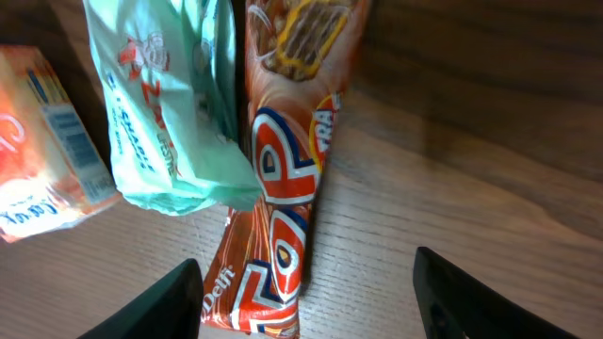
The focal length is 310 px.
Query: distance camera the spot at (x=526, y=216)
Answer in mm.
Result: Roughly 122 mm.
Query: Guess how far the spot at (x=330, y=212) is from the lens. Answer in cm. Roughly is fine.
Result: About 14 cm from the camera.
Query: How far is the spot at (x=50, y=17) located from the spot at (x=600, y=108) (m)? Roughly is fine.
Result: roughly 0.22 m
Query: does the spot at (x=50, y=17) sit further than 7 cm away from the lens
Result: Yes.
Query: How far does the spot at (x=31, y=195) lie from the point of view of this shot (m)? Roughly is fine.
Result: Depth: 0.12 m.
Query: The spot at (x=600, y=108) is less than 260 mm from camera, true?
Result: Yes.
